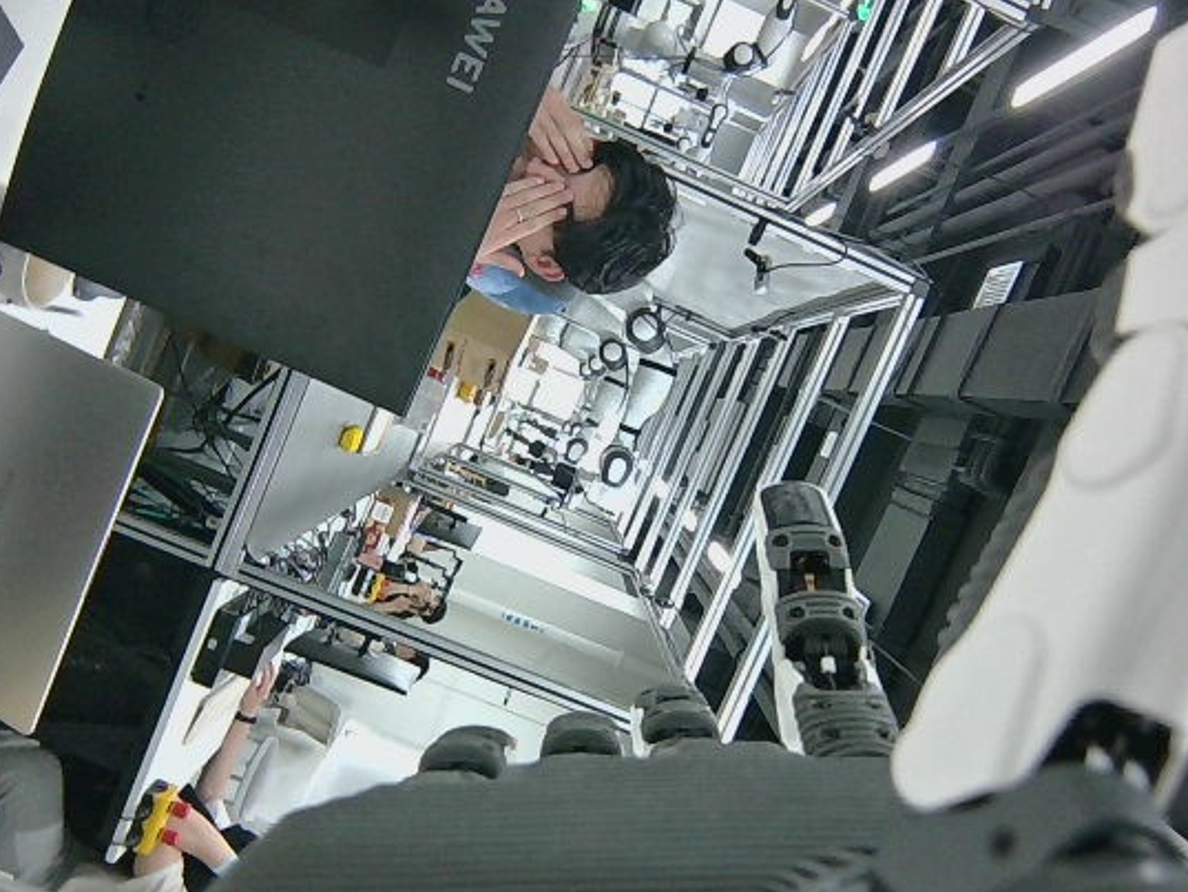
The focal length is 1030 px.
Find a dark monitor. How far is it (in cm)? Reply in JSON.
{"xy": [286, 158], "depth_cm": 68.1}
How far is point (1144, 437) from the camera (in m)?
0.081
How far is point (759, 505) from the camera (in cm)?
22.7
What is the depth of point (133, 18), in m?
0.683
